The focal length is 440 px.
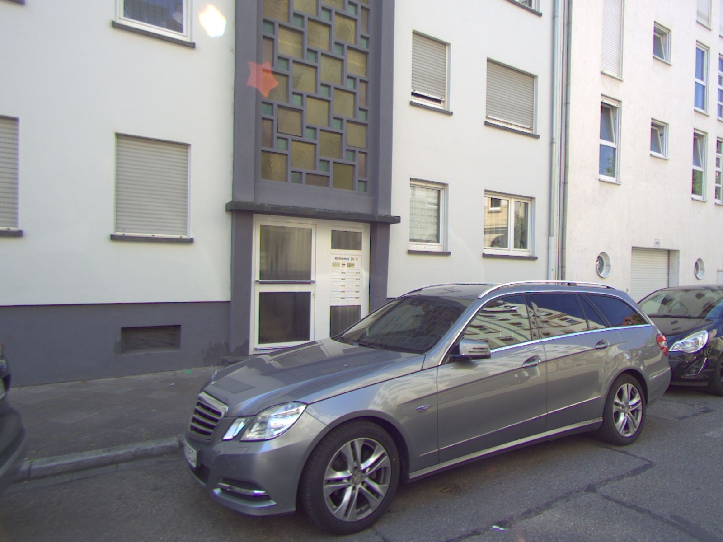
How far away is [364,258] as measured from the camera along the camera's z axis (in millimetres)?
8296

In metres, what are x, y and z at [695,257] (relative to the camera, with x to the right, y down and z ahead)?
(11.37, -0.45, 14.70)

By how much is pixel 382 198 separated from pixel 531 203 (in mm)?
4403

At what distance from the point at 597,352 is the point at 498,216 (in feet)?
23.1

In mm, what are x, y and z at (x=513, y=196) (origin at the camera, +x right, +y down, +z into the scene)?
(3615, -1696, 10441)

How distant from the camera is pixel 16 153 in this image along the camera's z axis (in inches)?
226

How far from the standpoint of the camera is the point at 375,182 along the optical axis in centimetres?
807

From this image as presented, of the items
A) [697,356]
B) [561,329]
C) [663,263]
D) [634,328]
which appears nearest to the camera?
[561,329]

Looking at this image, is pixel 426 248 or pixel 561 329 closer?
pixel 561 329

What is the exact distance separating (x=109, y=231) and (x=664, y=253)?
15485mm

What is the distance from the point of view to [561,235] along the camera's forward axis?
36.0 ft

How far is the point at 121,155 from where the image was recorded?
6396 mm

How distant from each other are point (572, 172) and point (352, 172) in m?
6.53

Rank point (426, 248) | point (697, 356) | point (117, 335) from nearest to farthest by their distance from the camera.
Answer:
point (697, 356) < point (117, 335) < point (426, 248)

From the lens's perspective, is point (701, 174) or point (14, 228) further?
point (701, 174)

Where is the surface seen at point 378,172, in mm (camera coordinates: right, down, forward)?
(314, -1719, 8077)

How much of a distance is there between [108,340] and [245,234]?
91.9 inches

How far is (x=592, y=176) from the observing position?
38.4 feet

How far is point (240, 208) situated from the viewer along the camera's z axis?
22.6 ft

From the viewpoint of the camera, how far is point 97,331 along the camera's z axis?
6221 mm

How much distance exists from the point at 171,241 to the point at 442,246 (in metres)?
5.18

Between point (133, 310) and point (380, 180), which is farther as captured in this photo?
point (380, 180)

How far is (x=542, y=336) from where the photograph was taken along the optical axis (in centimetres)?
374
